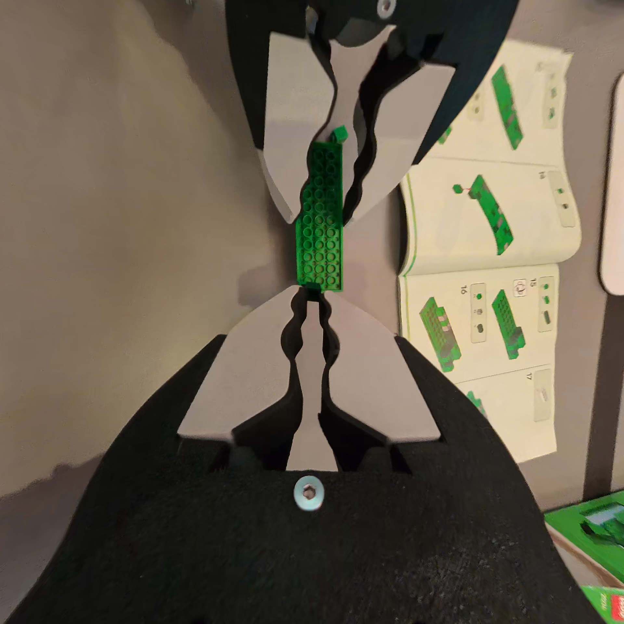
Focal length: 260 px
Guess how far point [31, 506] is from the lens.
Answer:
Somewhere near 166 millimetres.
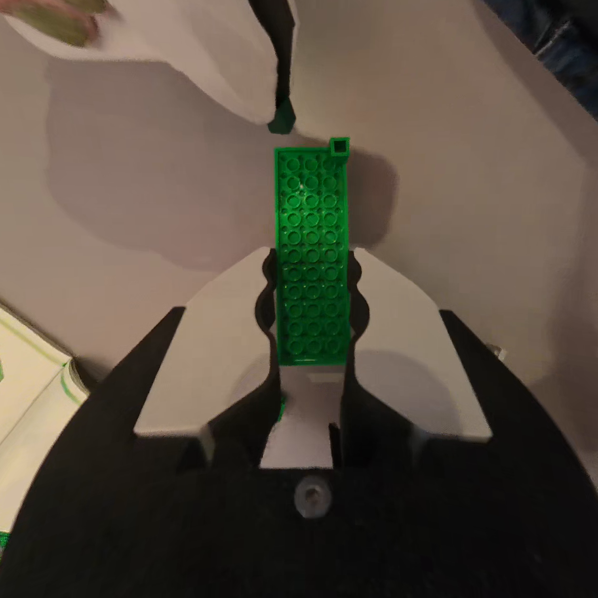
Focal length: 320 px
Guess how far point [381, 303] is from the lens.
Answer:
Somewhere near 96 millimetres.
